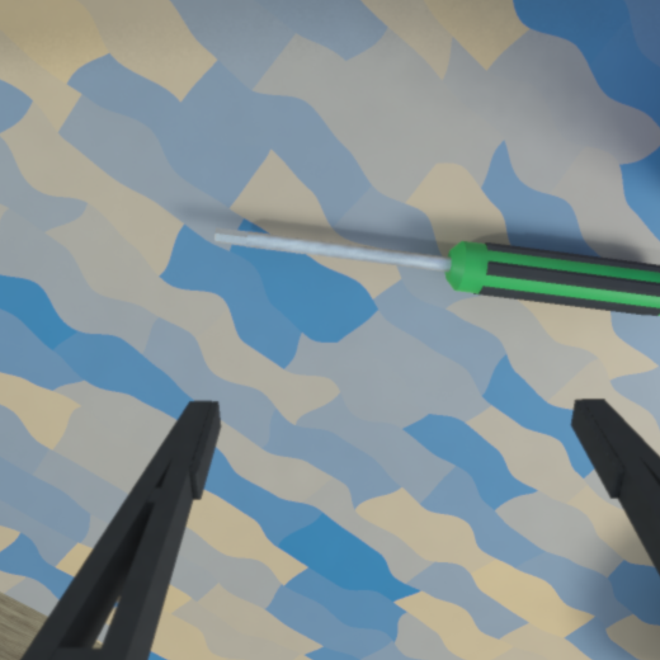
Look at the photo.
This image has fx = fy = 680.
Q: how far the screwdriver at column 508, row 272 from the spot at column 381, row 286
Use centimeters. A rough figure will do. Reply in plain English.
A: The direct distance between the screwdriver at column 508, row 272 and the spot at column 381, row 286 works out to 4 centimeters.
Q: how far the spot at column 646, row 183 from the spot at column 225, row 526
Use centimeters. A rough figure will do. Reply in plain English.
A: The direct distance between the spot at column 646, row 183 and the spot at column 225, row 526 works out to 20 centimeters.
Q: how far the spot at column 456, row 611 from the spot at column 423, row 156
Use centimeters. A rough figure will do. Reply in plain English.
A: The direct distance between the spot at column 456, row 611 and the spot at column 423, row 156 works out to 20 centimeters.
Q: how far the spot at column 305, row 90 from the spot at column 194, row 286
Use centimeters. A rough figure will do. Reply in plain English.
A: The direct distance between the spot at column 305, row 90 and the spot at column 194, row 286 works out to 7 centimeters.
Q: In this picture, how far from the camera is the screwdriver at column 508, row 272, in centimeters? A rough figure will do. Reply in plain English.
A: In this image, the depth of the screwdriver at column 508, row 272 is roughly 21 centimeters.
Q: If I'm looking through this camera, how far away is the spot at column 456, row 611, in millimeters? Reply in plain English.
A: The distance between the lens and the spot at column 456, row 611 is 296 millimeters.
